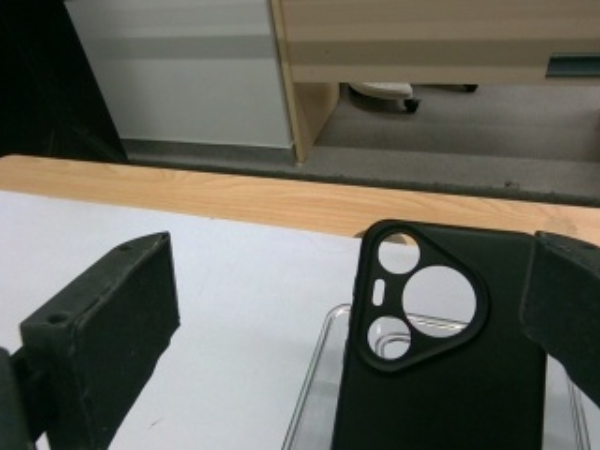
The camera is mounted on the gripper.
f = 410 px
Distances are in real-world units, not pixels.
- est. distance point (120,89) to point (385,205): 1.56 m.
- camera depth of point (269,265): 0.32 m.
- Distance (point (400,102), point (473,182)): 0.70 m.
